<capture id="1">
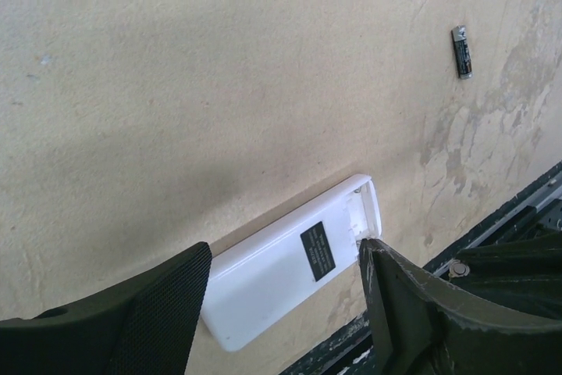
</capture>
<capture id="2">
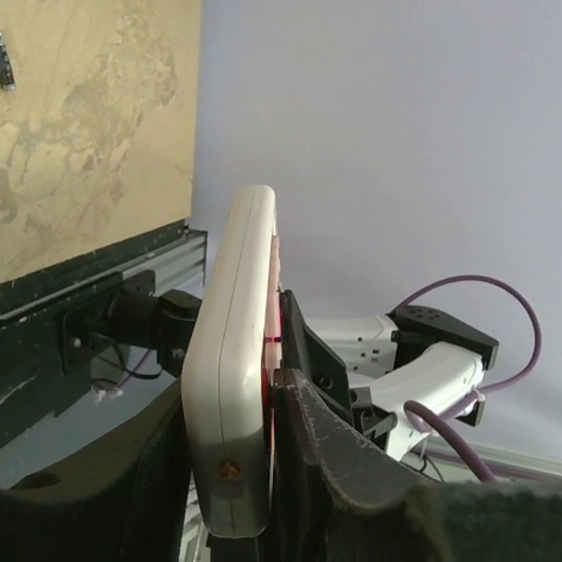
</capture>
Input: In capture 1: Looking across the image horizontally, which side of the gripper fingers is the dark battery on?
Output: right
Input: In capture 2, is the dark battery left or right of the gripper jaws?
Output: left
